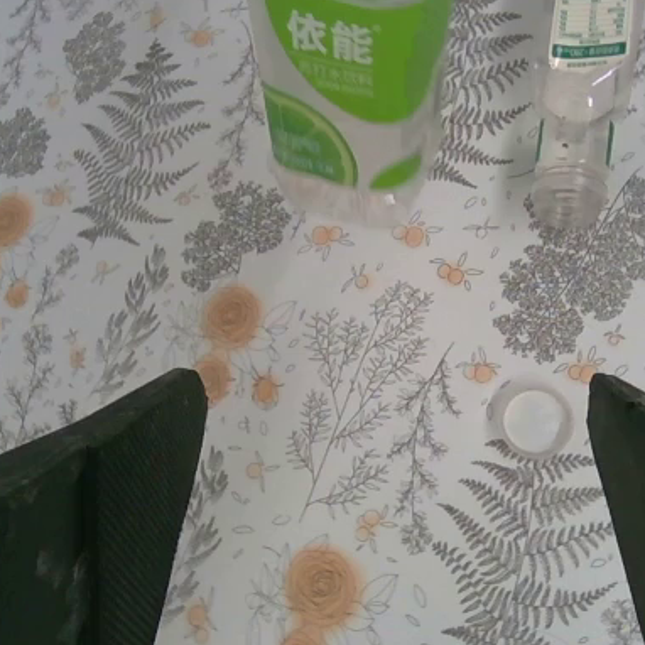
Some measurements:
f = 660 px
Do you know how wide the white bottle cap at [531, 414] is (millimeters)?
approx. 47 mm
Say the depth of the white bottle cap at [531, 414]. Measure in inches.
approx. 14.9 in
